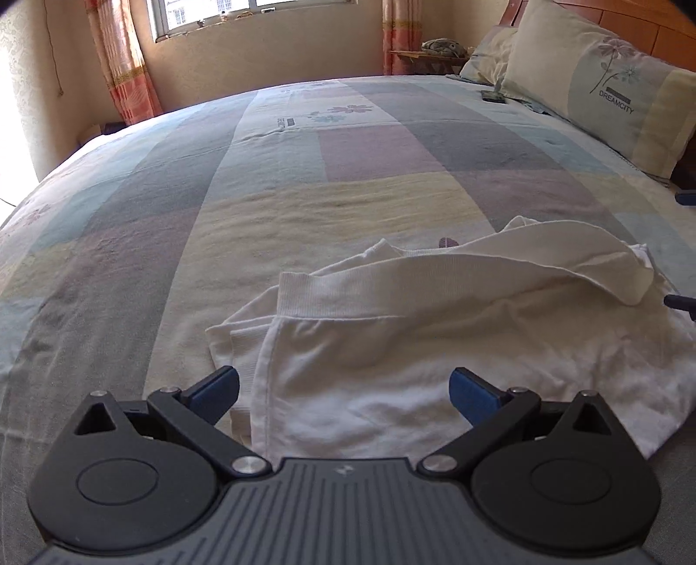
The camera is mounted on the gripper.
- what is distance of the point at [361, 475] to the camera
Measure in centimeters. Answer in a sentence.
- The depth is 5.7 centimetres.
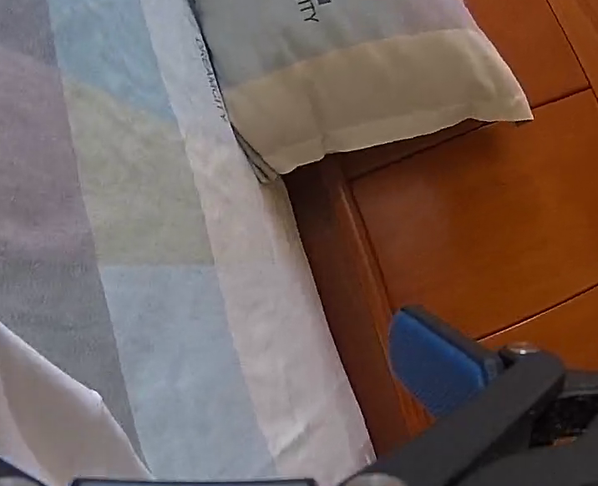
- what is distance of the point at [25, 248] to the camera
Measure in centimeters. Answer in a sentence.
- The depth is 27.2 centimetres.
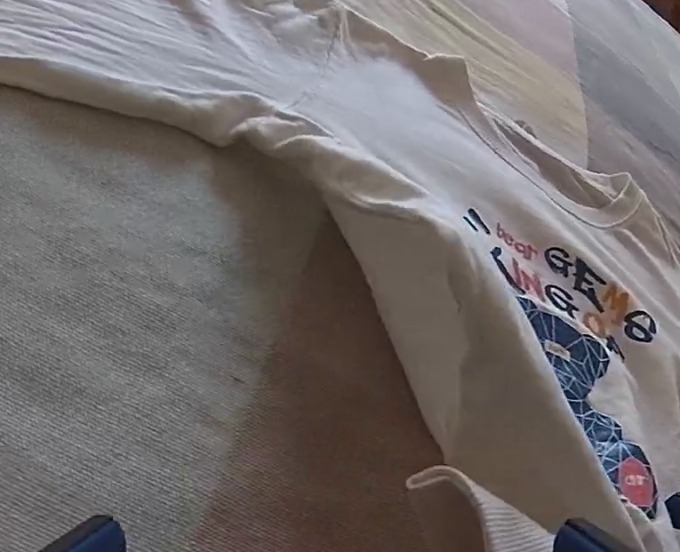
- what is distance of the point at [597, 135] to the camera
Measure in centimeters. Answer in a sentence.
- The depth is 55.0 centimetres.
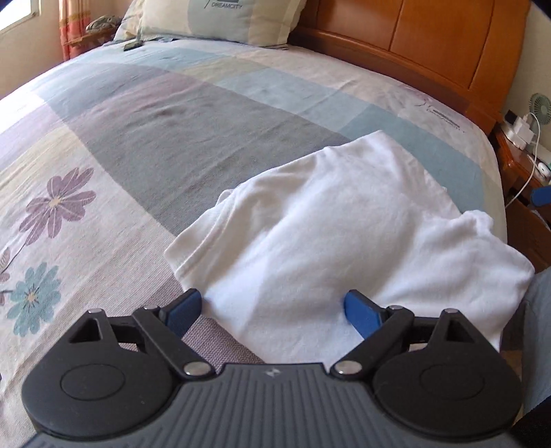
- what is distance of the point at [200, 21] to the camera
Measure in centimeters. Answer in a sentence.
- The depth is 58.8 centimetres.
